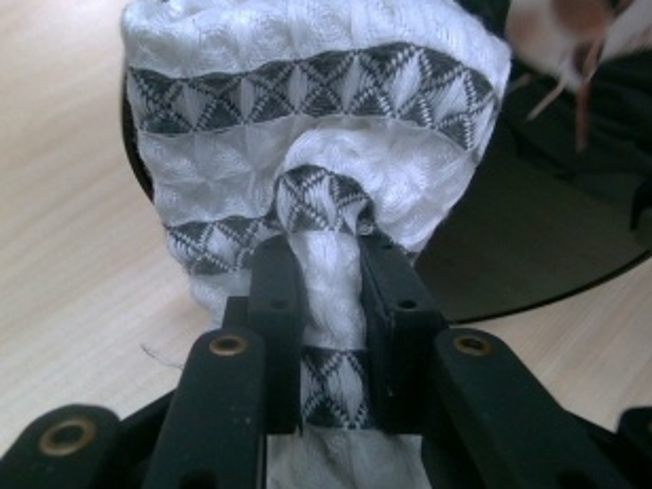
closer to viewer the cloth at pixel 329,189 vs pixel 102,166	the cloth at pixel 329,189
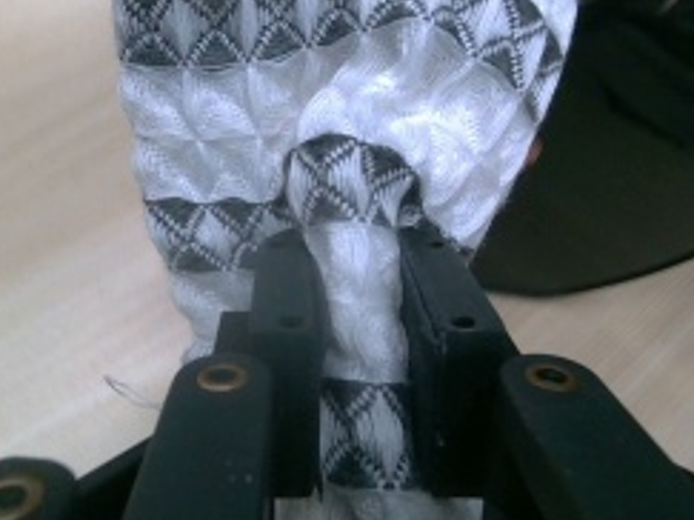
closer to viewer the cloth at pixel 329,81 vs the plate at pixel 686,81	the cloth
